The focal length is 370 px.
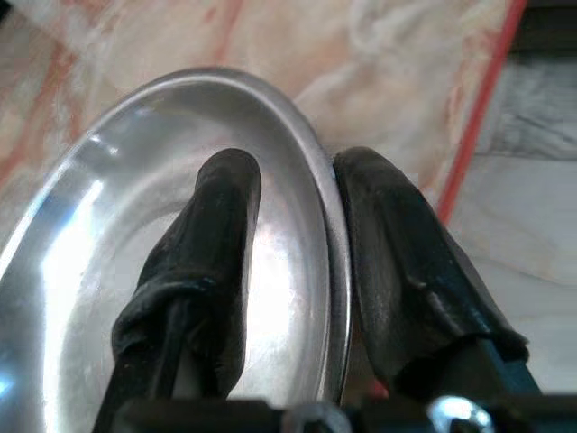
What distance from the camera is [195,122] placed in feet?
0.537

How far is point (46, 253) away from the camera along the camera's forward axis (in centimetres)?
19.2

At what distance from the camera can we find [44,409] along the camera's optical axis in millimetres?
163

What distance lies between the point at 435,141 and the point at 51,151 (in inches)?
10.52

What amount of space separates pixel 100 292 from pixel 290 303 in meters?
0.113

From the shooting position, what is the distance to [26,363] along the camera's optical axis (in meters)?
0.171

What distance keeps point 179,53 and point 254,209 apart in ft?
0.585

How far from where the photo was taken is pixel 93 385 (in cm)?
16.1

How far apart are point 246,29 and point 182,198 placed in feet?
0.335

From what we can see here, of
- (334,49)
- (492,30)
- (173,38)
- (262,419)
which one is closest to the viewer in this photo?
(262,419)

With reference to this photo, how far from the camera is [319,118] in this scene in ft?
0.504

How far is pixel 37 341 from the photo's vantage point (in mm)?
176

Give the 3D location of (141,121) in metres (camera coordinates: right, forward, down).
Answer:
(-0.072, 0.174, -0.044)

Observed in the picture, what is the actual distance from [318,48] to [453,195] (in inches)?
3.56

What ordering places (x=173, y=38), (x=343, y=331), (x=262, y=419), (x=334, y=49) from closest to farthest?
(x=262, y=419) → (x=343, y=331) → (x=334, y=49) → (x=173, y=38)

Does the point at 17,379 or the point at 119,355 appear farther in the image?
the point at 17,379

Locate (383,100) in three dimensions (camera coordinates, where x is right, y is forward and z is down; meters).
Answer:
(0.037, 0.141, -0.043)

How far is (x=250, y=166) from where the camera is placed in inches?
3.74

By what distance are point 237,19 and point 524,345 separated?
0.210 meters

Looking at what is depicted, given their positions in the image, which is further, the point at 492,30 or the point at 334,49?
the point at 334,49

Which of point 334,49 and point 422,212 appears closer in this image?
point 422,212

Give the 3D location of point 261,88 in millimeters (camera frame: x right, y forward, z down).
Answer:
(-9, 125, -42)

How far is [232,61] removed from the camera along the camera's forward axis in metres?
0.188
